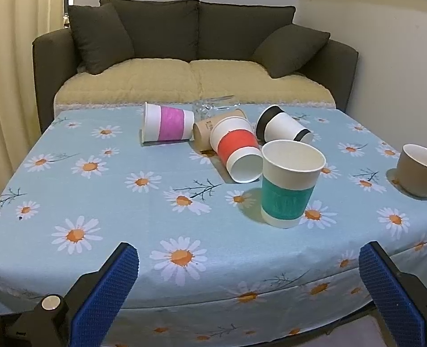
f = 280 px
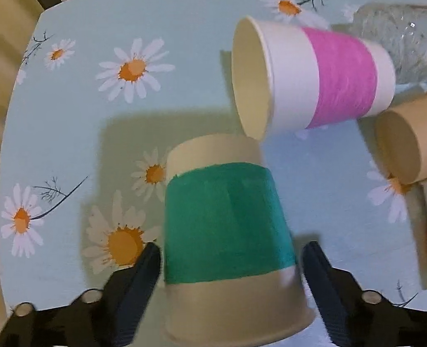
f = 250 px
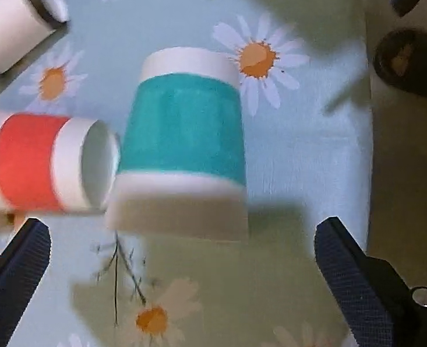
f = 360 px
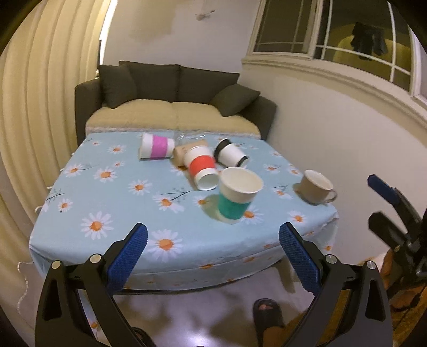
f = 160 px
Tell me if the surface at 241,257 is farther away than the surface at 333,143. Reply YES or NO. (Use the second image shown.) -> NO
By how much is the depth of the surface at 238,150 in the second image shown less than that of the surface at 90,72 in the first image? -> 911 mm
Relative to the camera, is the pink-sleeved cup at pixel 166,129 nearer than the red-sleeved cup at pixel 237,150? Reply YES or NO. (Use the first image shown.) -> NO
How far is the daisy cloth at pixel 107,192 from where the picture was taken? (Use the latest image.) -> 299 mm
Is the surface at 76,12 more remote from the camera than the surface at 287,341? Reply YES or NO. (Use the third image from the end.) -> YES
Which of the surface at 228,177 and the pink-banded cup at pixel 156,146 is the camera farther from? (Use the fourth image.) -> the pink-banded cup at pixel 156,146
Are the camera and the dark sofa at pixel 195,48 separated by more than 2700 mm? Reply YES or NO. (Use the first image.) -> NO
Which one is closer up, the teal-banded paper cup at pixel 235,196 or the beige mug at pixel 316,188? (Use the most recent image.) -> the teal-banded paper cup
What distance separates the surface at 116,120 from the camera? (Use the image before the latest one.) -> 232 mm
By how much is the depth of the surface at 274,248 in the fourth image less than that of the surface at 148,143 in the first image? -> 163 mm
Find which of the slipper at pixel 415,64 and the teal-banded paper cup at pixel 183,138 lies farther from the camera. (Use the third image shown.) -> the slipper
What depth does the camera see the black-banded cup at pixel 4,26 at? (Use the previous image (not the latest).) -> 212 mm
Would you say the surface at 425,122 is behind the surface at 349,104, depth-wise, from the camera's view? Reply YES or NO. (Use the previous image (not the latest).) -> YES
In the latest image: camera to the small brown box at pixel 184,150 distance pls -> 412 mm
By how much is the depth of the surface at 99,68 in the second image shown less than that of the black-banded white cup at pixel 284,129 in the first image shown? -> 284 mm
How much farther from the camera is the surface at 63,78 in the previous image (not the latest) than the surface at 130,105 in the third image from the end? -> 67 mm
